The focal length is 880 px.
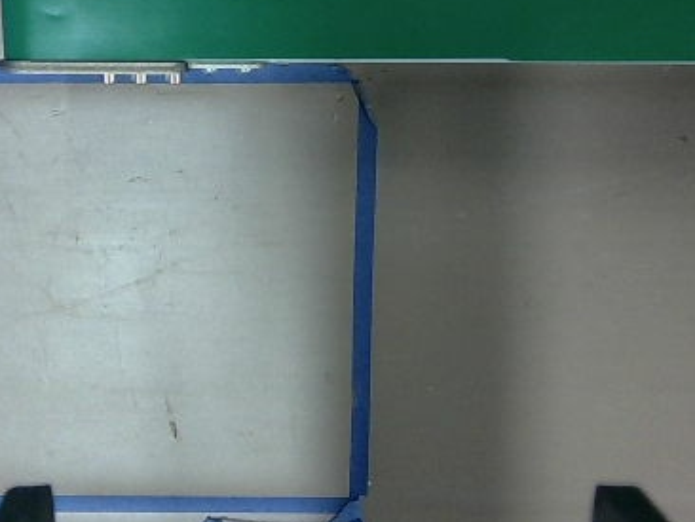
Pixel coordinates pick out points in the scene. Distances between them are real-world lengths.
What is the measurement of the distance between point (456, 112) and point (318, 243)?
98 mm

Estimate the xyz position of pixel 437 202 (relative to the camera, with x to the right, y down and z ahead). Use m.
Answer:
(0.046, -0.031, 0.461)

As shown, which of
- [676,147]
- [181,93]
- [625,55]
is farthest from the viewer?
[676,147]

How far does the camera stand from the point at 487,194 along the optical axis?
1.517ft

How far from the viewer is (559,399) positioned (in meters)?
0.497

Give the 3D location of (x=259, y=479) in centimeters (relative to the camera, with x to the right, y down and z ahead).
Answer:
(-4.9, 12.1, 49.7)

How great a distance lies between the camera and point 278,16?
14.19 inches

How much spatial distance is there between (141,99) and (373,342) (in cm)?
17.7

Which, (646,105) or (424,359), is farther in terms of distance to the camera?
(424,359)

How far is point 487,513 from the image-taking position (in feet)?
1.681

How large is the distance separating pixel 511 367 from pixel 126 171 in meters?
0.230

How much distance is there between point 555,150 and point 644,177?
0.048m

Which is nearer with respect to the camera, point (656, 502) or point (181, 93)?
point (181, 93)

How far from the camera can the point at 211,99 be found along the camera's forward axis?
437 mm

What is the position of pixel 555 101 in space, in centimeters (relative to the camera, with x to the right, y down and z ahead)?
(10.5, -8.1, 45.1)

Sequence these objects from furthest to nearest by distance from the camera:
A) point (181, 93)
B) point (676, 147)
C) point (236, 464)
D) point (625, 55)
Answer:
1. point (236, 464)
2. point (676, 147)
3. point (181, 93)
4. point (625, 55)

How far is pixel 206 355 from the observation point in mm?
475

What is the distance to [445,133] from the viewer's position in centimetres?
45.2

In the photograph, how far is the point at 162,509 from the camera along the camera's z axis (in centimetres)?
49.6

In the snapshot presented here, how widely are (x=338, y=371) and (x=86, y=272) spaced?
145 mm

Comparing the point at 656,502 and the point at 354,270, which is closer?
the point at 354,270

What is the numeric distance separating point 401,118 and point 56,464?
0.876 ft

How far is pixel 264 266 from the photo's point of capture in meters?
0.464
